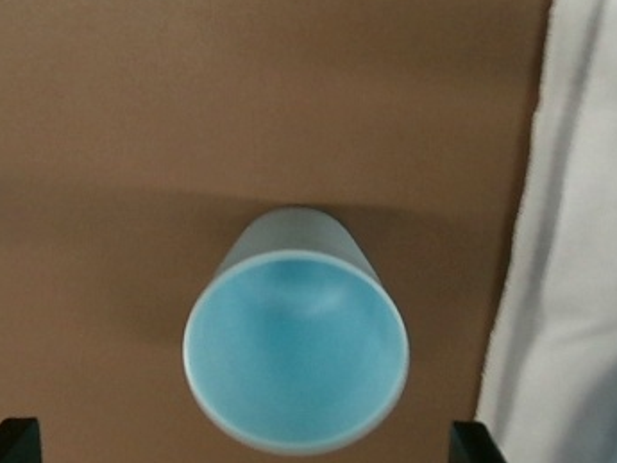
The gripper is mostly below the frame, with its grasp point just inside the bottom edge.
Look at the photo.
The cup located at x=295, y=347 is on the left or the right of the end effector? Right.
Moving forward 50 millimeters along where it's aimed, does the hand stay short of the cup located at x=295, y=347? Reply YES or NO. YES.
